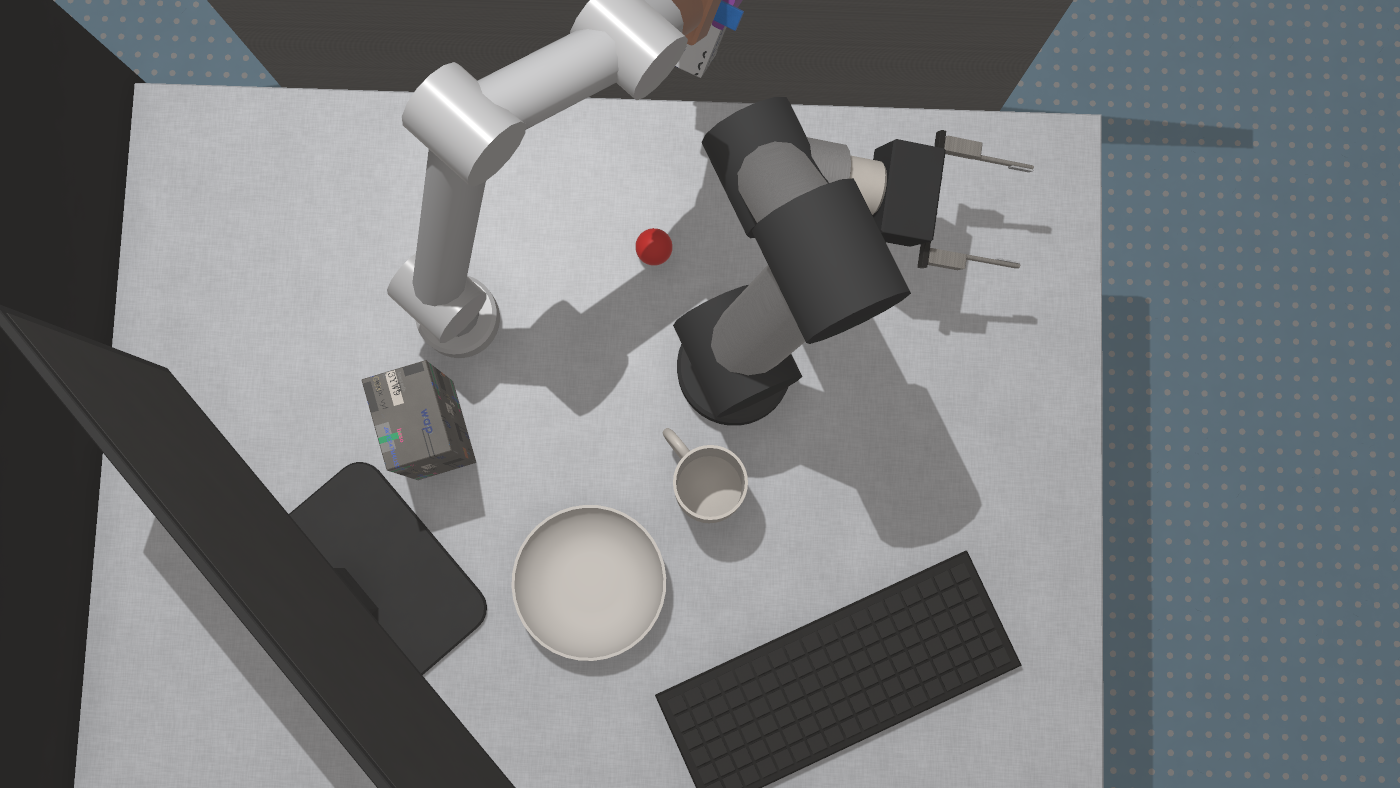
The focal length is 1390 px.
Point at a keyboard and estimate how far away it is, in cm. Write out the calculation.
Location: (839, 678)
Endpoints: (681, 753), (994, 608)
Apparent size = √((994 − 681)² + (753 − 608)²) = 345 px
Real size ≈ 35.6 cm
Distance from the camera = focal length × real size / apparent size = 1390 × 35.6 / 345 = 143.4 cm
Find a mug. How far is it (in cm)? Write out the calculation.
Location: (707, 480)
Endpoints: (673, 478), (743, 465)
Apparent size = √((743 − 673)² + (478 − 465)²) = 71 px
Real size ≈ 7.5 cm
Distance from the camera = focal length × real size / apparent size = 1390 × 7.5 / 71 = 146.8 cm
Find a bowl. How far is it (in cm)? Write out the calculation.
Location: (588, 582)
Endpoints: (589, 505), (589, 660)
Apparent size = 660 − 505 = 155 px
Real size ≈ 15.8 cm
Distance from the camera = focal length × real size / apparent size = 1390 × 15.8 / 155 = 141.7 cm
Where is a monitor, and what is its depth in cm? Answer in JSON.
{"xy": [285, 565], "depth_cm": 120.4}
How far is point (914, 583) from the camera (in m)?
1.450
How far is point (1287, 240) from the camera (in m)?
2.130
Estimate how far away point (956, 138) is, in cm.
135.4
